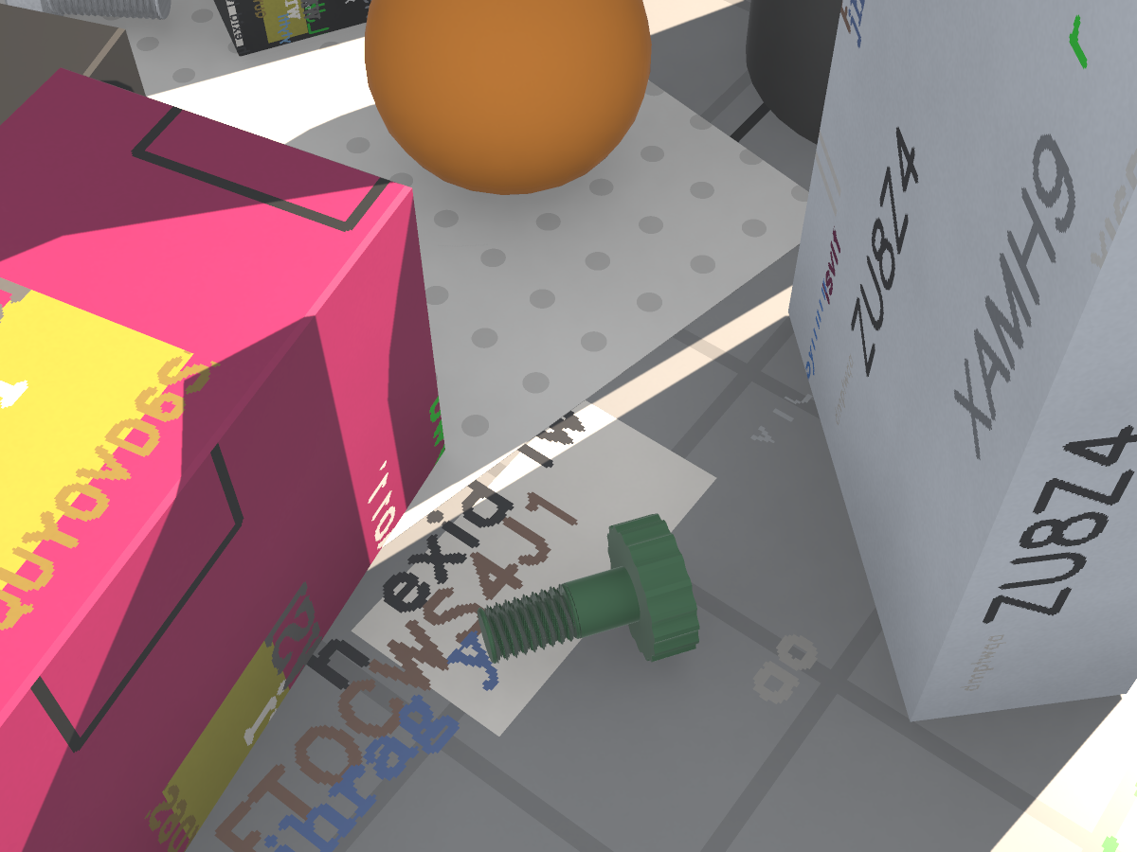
The bolt @ <607, 600> appears at a camera distance of 242 millimetres.
The range from the camera to the point at <616, 549> is 249 millimetres.
Depth-wise, of the point at <842, 372> and the point at <49, 153>, the nearer is the point at <49, 153>.
The point at <439, 336> lies at roughly 297 millimetres from the camera.
The point at <280, 695> appears at a camera distance of 246 millimetres.
The camera sees the point at <99, 267> at a depth of 213 millimetres.
